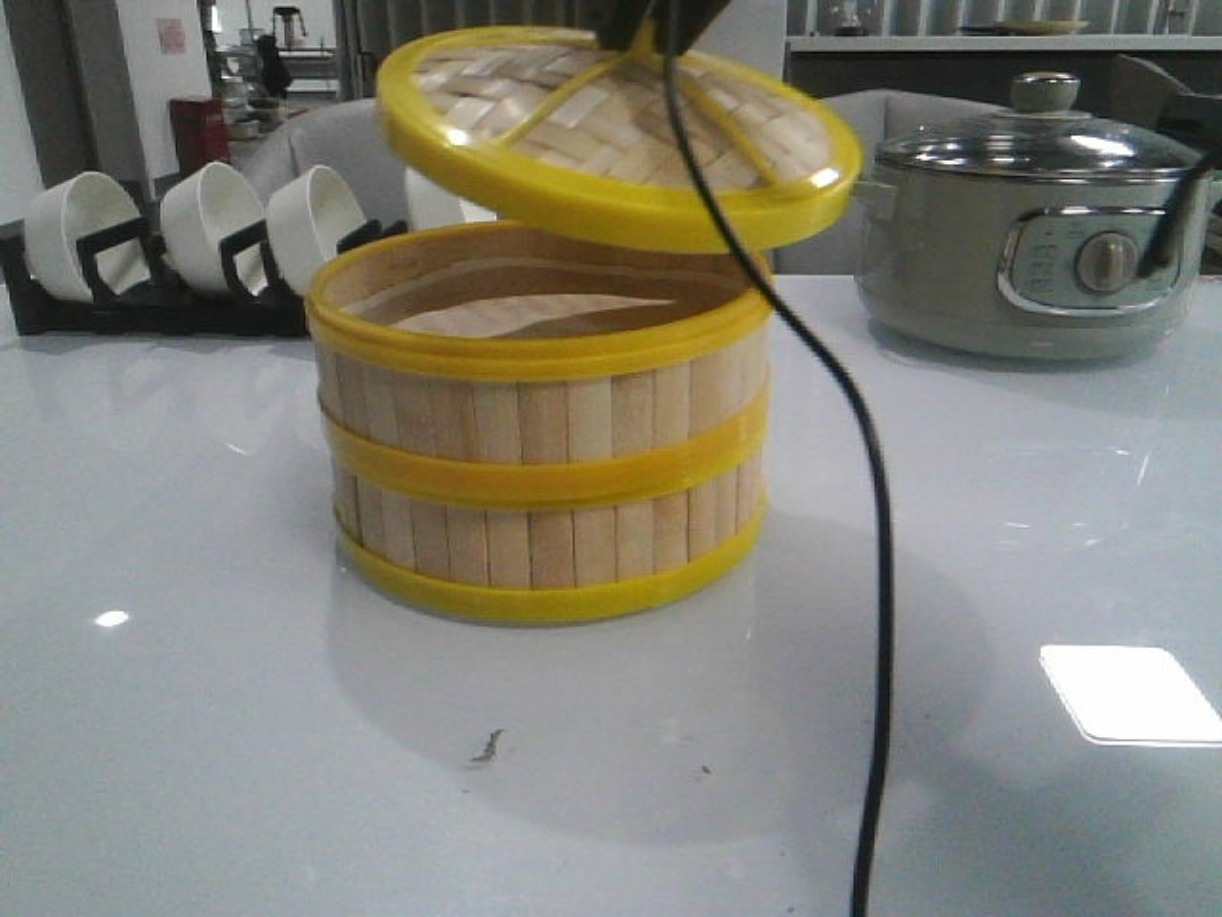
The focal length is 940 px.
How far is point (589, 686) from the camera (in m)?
0.370
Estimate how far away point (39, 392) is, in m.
0.669
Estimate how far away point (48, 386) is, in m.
0.680
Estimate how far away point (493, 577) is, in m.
0.394
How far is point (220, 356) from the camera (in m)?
0.750
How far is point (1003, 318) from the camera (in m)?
0.661
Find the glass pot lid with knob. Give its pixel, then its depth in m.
(1043, 130), 0.701 m
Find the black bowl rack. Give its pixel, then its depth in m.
(126, 283), 0.849 m
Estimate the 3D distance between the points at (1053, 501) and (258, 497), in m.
0.434
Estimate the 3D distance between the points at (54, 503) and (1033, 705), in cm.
49.4
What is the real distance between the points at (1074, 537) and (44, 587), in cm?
49.6
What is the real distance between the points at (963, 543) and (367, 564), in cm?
29.0
